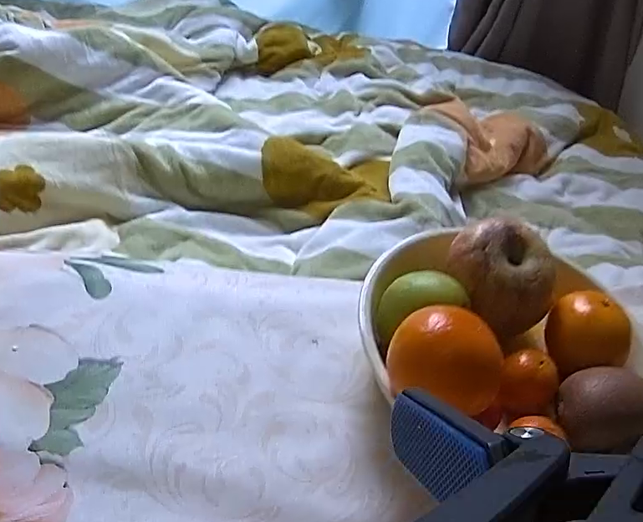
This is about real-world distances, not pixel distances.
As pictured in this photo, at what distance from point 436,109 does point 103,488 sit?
2.739ft

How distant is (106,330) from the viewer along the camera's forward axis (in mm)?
333

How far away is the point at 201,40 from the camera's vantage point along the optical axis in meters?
1.062

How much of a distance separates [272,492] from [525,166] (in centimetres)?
81.4

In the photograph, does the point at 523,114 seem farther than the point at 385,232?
Yes

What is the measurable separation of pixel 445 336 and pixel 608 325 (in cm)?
13.4

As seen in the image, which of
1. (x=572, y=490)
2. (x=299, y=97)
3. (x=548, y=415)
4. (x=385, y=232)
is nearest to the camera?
(x=572, y=490)

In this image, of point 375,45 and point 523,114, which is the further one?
point 375,45

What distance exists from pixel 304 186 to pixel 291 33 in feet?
1.724

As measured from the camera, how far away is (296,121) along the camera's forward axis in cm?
94.6

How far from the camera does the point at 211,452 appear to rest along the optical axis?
289 millimetres

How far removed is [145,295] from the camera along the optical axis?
14.16 inches

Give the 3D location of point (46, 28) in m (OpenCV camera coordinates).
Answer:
(-0.409, -0.362, 0.842)

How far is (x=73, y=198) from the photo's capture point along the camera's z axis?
675 mm

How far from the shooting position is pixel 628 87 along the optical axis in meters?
1.347

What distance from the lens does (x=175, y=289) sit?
0.370 metres

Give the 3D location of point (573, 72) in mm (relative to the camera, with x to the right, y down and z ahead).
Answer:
(659, -465, 1453)

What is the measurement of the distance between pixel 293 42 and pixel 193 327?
906 millimetres

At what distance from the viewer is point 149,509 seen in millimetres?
258

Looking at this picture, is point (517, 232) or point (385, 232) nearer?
point (517, 232)

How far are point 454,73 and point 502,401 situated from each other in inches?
40.13

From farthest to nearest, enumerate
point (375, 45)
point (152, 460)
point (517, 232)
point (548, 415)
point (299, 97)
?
point (375, 45) > point (299, 97) > point (517, 232) > point (548, 415) > point (152, 460)

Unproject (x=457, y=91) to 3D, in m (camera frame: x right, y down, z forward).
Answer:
(0.270, -0.318, 1.150)
